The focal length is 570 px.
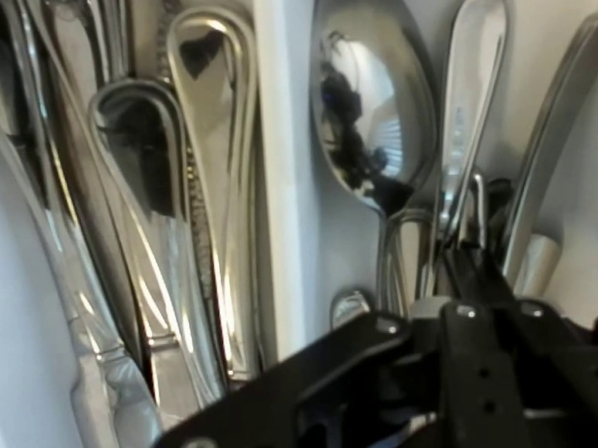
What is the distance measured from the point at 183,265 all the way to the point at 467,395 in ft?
0.33

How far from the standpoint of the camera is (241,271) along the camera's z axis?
16.5 centimetres

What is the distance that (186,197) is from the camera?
15.9 cm

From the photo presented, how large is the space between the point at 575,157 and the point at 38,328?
0.556 ft

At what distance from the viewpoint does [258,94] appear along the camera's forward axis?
145 mm

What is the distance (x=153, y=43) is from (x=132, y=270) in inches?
2.49

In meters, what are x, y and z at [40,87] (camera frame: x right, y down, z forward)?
(-0.063, -0.034, 0.150)

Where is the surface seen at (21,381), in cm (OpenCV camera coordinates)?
(-8.3, 4.7, 18.1)

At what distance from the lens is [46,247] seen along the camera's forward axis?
0.568 ft

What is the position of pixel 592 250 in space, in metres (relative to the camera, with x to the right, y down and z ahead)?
(0.088, 0.008, 0.160)

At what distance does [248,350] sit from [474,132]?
0.10 meters

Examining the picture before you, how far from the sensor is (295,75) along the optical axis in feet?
0.45

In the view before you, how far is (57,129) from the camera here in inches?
6.12

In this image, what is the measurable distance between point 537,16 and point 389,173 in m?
0.06

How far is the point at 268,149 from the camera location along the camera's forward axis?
14.3cm

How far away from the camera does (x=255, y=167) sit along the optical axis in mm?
154

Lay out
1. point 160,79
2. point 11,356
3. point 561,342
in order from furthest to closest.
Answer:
point 11,356
point 160,79
point 561,342

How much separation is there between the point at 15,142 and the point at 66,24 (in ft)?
0.11

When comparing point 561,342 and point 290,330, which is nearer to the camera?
point 561,342

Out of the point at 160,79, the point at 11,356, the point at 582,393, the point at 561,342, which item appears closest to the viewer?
the point at 582,393

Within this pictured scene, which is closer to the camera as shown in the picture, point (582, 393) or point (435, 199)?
point (582, 393)

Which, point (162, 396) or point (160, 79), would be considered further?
point (162, 396)

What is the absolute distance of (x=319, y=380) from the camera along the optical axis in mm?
102
